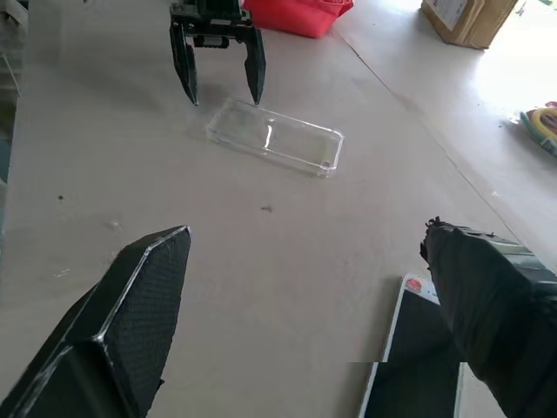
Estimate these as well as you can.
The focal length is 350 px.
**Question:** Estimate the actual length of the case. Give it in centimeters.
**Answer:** 12.6cm end to end.

